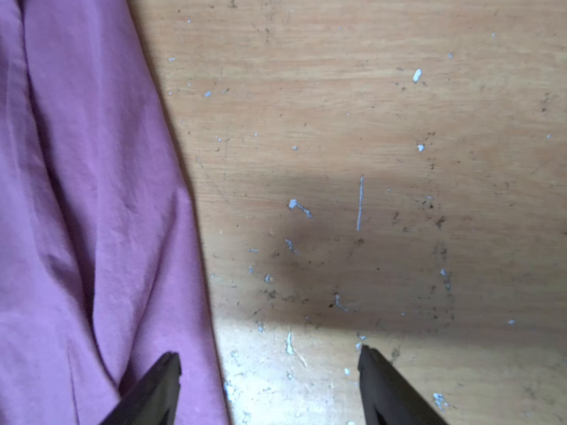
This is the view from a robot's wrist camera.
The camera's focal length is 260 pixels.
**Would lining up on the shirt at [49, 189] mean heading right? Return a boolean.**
false

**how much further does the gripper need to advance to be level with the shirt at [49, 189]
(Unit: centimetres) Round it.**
The shirt at [49, 189]: 9 centimetres.

